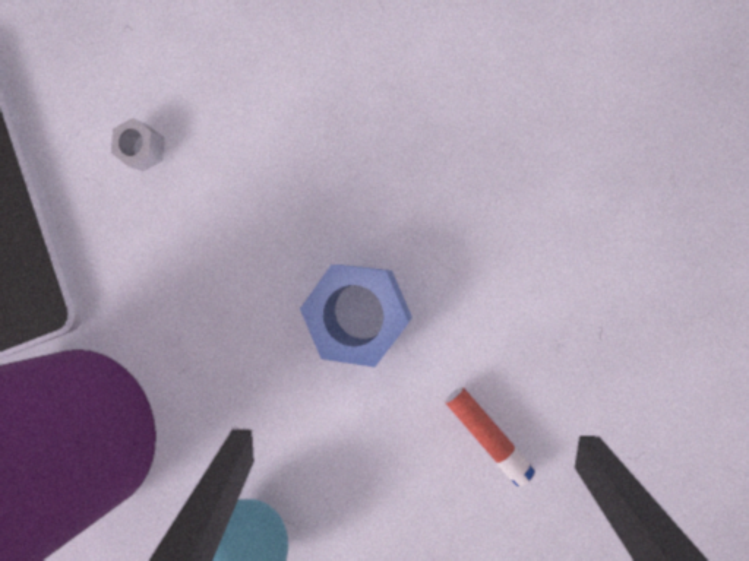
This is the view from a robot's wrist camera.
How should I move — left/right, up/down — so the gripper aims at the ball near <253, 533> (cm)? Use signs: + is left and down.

5.9, 7.2

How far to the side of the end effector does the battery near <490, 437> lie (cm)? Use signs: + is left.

-3.6

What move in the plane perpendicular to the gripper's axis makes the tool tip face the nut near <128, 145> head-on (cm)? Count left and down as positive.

12.7, -7.8

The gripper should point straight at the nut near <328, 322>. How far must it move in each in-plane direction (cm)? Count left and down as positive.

3.0, -0.6

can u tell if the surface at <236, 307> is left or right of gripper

left

